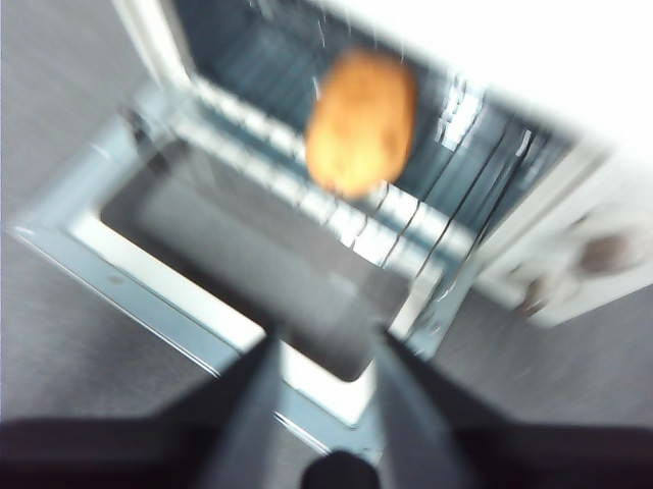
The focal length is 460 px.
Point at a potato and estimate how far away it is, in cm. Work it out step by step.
Position in the image: (359, 122)
Edges: (311, 112), (412, 139)
Apparent size = sqrt((412 - 311)^2 + (139 - 112)^2) = 105 px
Physical size: about 6.5 cm
Distance = focal length * physical size / apparent size = 460 * 6.5 / 105 = 28.5 cm
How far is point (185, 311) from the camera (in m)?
0.301
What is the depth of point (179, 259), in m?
0.356
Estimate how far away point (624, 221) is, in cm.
20.3
